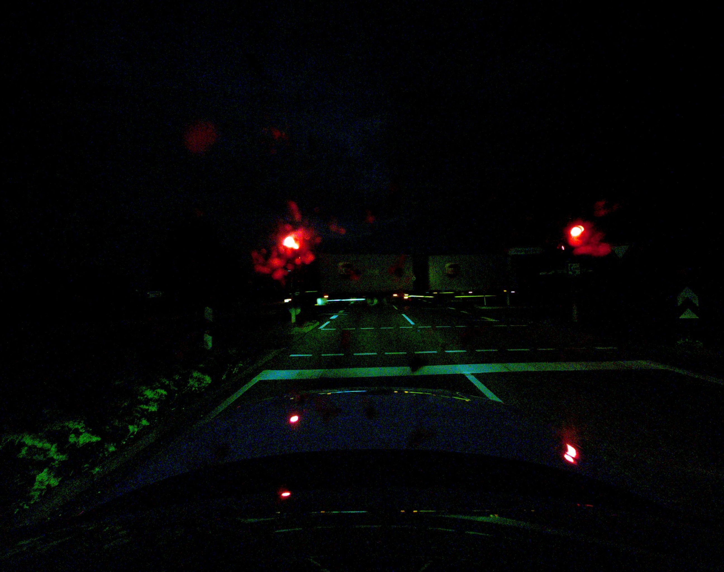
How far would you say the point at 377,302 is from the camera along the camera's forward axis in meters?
20.8

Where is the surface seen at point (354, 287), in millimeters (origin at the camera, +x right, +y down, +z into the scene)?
(-918, 222, 20128)

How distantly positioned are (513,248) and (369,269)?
981 cm

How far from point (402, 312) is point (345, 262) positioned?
6.48m

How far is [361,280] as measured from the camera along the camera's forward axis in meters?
20.3

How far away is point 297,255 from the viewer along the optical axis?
424 inches

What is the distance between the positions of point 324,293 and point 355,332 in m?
11.6

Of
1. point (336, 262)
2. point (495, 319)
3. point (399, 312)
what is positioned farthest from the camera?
point (336, 262)

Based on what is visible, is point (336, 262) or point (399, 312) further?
point (336, 262)

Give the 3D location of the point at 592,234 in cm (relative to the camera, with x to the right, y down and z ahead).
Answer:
(859, -189, 1033)

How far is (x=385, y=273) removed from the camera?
20881mm

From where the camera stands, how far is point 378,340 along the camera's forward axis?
7.62 meters

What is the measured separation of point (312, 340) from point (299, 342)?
0.41 meters

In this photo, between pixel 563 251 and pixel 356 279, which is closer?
pixel 563 251

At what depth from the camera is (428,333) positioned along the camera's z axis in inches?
332

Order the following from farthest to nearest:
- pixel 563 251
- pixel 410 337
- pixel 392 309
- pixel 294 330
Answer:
pixel 392 309, pixel 563 251, pixel 294 330, pixel 410 337

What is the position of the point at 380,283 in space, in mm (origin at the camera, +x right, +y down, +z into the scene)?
(1057, -52, 20752)

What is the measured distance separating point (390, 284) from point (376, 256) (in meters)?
2.39

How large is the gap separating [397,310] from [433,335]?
8.68m

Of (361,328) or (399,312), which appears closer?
(361,328)

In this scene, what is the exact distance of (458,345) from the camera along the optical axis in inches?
264

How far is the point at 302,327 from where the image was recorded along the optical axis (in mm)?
9714

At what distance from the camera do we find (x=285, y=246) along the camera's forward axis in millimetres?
10548
